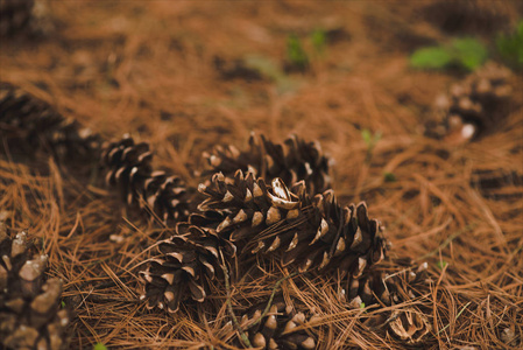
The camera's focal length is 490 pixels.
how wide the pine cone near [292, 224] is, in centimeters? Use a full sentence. Edge to edge, the pine cone near [292, 224] spans 4.3 centimetres.
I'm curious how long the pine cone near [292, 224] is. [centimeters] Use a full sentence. Tip to tip, the pine cone near [292, 224] measures about 10.6 centimetres.
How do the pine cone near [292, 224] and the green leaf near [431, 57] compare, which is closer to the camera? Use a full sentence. From the camera's viewpoint, the closer of the pine cone near [292, 224] and the green leaf near [431, 57] is the pine cone.
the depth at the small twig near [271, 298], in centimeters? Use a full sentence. Along the camera's viewing axis, the small twig near [271, 298] is 25.6 centimetres out.
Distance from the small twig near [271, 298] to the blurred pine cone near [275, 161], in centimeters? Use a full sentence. The distance of the blurred pine cone near [275, 161] from the small twig near [271, 298] is about 8.4 centimetres.
